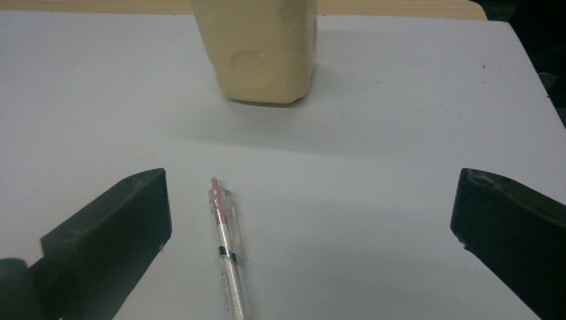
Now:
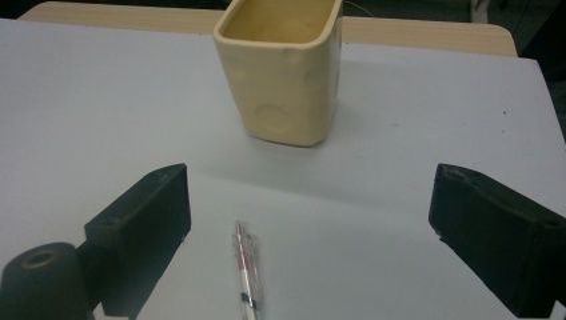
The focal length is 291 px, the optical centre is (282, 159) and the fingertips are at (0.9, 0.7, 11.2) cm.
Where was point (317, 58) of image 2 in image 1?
out of view
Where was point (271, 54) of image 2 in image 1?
out of view
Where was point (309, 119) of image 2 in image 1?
[287, 67]
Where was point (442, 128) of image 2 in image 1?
[425, 84]
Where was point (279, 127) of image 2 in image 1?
[257, 80]
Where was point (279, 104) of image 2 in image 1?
[255, 49]
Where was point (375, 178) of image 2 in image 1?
[360, 131]
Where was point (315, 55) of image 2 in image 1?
out of view
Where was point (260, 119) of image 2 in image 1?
[237, 72]
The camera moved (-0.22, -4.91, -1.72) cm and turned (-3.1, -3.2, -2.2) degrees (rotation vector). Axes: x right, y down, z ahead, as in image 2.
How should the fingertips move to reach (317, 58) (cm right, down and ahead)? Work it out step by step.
Same point in image 1: out of view, so can't triangulate
Depth by eye ≈ 18.7 cm
Right of the camera = (x - centre x) × depth / focal length = (317 - 282) × 18.7 / 291 = 2.2 cm
Down from the camera = (y - centre y) × depth / focal length = (58 - 159) × 18.7 / 291 = -6.5 cm
Offset = (right, down, depth) - fingertips = (2.2, -6.5, 18.7) - (0.9, 0.7, 11.2) = (1.3, -7.2, 7.5) cm
Between the fingers? no
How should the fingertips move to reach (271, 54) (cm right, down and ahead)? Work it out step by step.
Same point in image 1: out of view, so can't triangulate
Depth by eye ≈ 18.6 cm
Right of the camera = (x - centre x) × depth / focal length = (271 - 282) × 18.6 / 291 = -0.7 cm
Down from the camera = (y - centre y) × depth / focal length = (54 - 159) × 18.6 / 291 = -6.7 cm
Offset = (right, down, depth) - fingertips = (-0.7, -6.7, 18.6) - (0.9, 0.7, 11.2) = (-1.6, -7.4, 7.4) cm
Between the fingers? no
